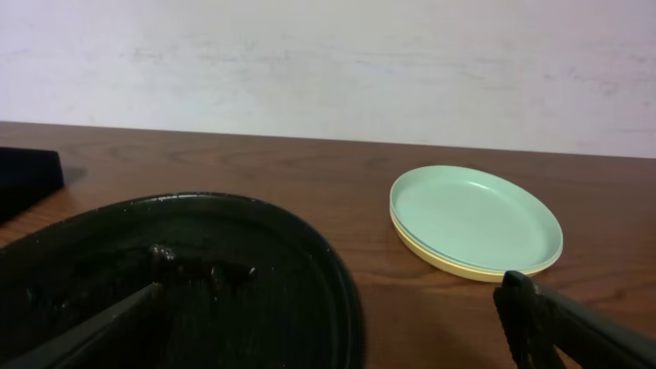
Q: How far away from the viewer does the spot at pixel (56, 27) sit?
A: 22.5 in
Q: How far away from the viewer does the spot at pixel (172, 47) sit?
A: 22.4 in
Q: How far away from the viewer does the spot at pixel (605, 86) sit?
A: 20.8 in
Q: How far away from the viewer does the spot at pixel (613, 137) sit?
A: 22.4 in
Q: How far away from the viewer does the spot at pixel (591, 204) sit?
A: 17.7 in
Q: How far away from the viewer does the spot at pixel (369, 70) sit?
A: 21.9 in
